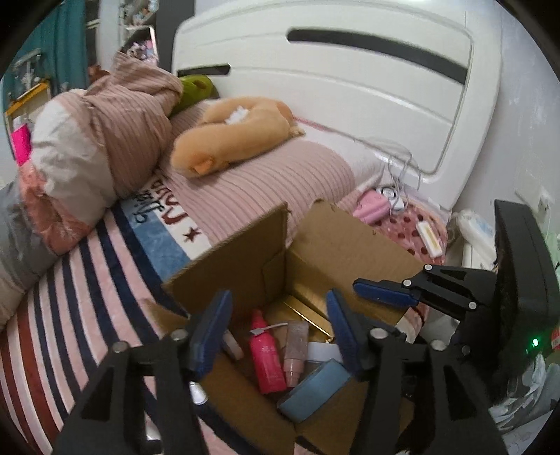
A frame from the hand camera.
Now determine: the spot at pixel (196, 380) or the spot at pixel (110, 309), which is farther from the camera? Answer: spot at pixel (110, 309)
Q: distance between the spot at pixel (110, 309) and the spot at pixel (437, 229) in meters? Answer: 0.700
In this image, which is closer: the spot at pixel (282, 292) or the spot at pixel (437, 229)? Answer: spot at pixel (282, 292)
